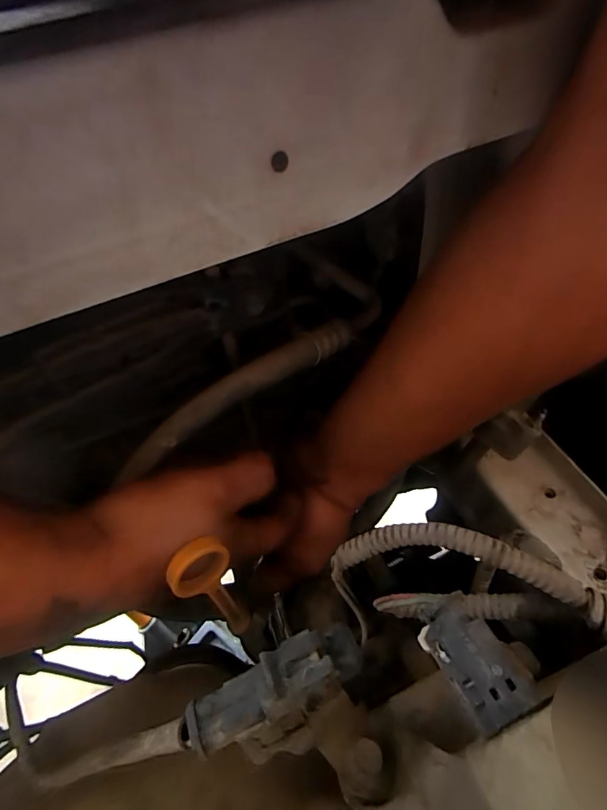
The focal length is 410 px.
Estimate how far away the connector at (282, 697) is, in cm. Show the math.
Endpoints: (191, 750), (354, 639)
Physical size ≈ 5.7 cm
Size in the image = √((354 − 191)² + (750 − 639)²) = 197 px
Depth = focal length × physical size / size in the image = 410 × 5.7 / 197 = 11.9 cm
